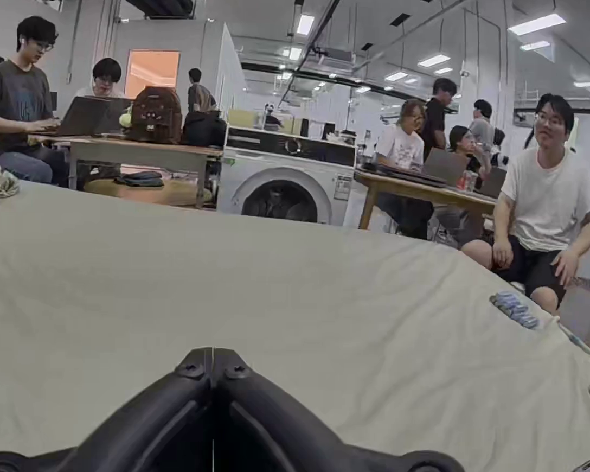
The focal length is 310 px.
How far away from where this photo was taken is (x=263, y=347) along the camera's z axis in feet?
1.209

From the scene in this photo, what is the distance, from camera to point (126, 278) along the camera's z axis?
0.429 metres

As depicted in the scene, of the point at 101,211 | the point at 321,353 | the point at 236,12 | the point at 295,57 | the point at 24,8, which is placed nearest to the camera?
the point at 321,353

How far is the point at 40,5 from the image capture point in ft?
9.878

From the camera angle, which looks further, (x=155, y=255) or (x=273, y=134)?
(x=273, y=134)

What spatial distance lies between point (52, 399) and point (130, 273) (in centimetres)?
27.6

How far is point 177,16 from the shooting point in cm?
479.2

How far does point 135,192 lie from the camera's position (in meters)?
1.533

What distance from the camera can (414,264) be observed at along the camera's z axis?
0.800m

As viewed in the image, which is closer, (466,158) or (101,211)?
(101,211)

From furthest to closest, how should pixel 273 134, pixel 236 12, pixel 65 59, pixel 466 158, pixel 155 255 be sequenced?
pixel 236 12 → pixel 65 59 → pixel 466 158 → pixel 273 134 → pixel 155 255

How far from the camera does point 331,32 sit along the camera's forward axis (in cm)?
699.1

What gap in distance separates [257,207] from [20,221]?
998 mm

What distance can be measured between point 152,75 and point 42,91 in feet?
15.703

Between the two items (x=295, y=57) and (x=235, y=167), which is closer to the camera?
(x=235, y=167)

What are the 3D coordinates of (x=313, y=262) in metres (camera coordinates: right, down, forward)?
(0.042, 0.058, 0.680)

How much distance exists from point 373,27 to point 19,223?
892.5 centimetres

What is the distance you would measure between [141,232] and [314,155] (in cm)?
87.1

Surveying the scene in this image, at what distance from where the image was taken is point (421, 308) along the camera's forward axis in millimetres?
555

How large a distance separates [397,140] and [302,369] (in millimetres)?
2161

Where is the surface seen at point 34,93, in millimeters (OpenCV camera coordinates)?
(-1428, -822, 1173)

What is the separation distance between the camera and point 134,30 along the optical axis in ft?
15.378

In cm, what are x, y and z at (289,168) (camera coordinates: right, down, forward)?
(-1.7, -28.8, 130.9)
